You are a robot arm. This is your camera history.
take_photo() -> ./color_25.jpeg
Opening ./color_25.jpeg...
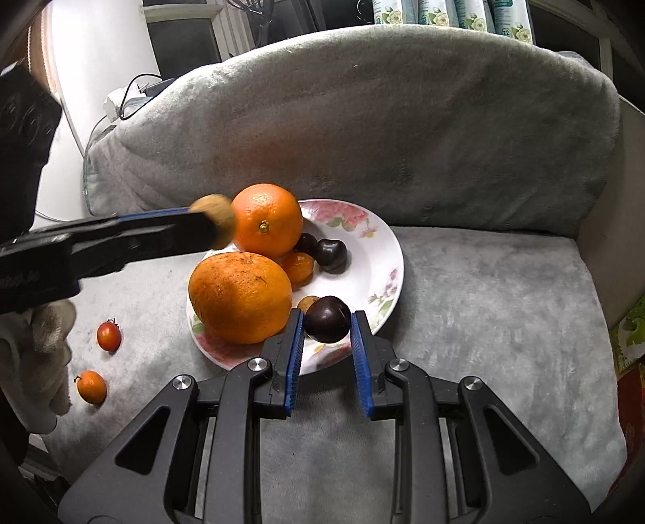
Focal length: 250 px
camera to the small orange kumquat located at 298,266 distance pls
Roughly 20.2 centimetres from the viewpoint.
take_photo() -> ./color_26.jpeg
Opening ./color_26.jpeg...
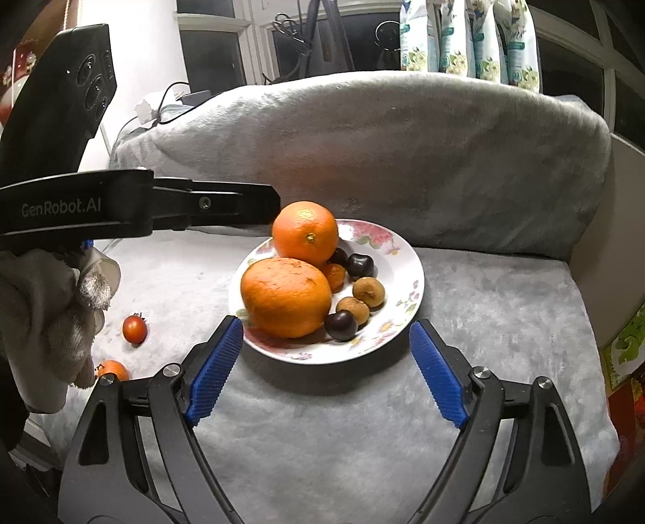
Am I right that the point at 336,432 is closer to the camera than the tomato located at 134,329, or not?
yes
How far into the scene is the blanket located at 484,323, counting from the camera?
It's roughly 18.4 centimetres from the lens.
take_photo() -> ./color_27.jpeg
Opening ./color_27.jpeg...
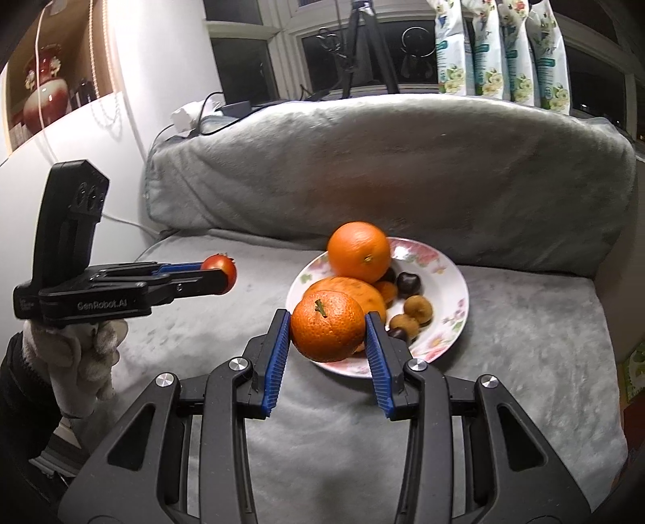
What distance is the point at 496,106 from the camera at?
16.6 centimetres, roughly.
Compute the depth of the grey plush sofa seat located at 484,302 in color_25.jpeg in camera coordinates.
I'd say 16.2 centimetres.
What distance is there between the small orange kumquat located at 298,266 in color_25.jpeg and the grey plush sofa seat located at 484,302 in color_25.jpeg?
~15.4 centimetres
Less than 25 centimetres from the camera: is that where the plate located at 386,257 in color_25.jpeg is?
yes
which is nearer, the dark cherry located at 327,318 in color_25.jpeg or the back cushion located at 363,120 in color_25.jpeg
The dark cherry is nearer the lens.
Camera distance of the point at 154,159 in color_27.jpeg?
42.0 centimetres from the camera.
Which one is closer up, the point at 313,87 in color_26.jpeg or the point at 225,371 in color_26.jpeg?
The point at 225,371 in color_26.jpeg is in front.
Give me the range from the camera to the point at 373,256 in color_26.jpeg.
The point at 373,256 in color_26.jpeg sits about 25.4 centimetres away.
